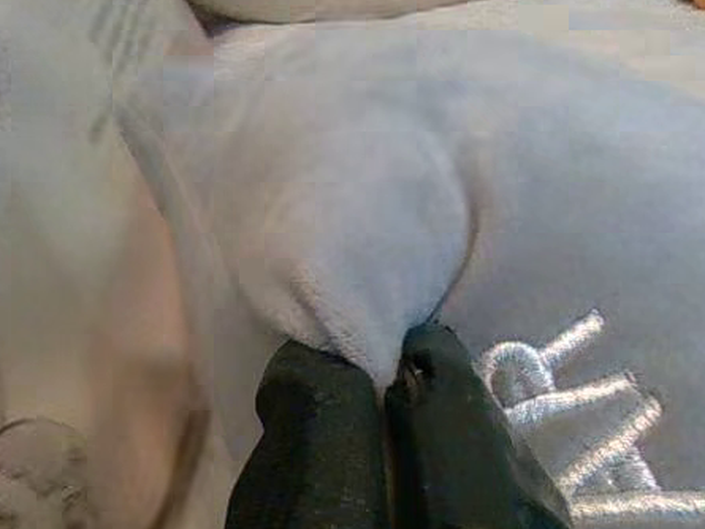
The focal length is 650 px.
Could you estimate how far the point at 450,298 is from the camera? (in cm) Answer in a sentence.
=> From the viewpoint of this photo, the point at 450,298 is 11.0 cm away.
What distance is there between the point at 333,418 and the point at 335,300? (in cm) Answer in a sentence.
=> The straight-line distance between the point at 333,418 and the point at 335,300 is 1.8 cm.
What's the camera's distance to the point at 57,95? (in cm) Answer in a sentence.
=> The distance between the lens and the point at 57,95 is 36.0 cm.
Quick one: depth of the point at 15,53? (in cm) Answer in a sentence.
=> The point at 15,53 lies at roughly 31.8 cm from the camera.
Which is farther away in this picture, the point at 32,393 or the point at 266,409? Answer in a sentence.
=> For the point at 32,393 versus the point at 266,409, the deeper object is the point at 32,393.
